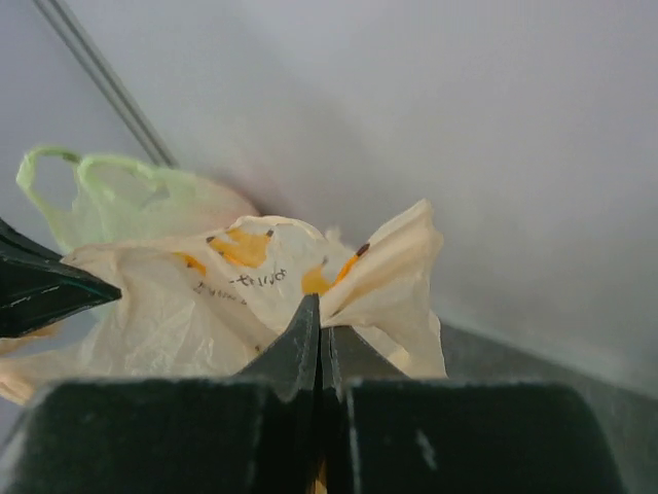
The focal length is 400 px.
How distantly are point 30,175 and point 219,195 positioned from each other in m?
0.238

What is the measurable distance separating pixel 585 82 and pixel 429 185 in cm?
18.7

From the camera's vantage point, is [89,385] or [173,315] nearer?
[89,385]

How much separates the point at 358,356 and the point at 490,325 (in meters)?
0.539

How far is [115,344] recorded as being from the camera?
300mm

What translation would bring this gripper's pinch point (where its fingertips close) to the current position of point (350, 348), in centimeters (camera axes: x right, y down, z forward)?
(0.7, 0.3, -5.5)

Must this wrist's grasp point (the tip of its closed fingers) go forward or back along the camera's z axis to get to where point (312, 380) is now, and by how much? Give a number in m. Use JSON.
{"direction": "back", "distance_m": 0.071}

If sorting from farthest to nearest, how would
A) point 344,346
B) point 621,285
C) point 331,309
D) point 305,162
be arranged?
point 305,162, point 621,285, point 331,309, point 344,346

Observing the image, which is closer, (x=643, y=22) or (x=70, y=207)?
(x=643, y=22)

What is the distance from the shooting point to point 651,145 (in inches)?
11.54

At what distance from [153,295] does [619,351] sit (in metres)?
0.517

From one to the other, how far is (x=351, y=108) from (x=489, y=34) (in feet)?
0.537

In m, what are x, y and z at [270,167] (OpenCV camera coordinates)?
(-0.086, -0.123, 0.613)

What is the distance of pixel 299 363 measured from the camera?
0.085 meters

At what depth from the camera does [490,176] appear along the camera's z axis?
1.295 ft

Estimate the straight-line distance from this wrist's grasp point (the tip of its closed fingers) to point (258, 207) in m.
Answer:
0.609

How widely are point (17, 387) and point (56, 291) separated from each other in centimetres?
6.6

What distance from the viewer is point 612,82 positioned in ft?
0.911

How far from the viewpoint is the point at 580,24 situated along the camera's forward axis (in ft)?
0.865

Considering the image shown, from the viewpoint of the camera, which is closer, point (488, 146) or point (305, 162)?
point (488, 146)

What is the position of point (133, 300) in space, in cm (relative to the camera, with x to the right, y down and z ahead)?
(-15.1, 4.0, 31.1)

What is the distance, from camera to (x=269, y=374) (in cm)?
7.9

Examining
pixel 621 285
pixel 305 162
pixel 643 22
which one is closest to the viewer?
pixel 643 22

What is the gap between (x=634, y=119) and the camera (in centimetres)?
28.7

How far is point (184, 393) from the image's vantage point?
33 mm

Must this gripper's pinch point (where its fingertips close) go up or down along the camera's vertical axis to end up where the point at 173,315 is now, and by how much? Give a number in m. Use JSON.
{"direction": "down", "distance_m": 0.031}

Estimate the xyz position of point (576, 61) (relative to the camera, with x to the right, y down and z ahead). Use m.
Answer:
(0.176, -0.132, 0.280)
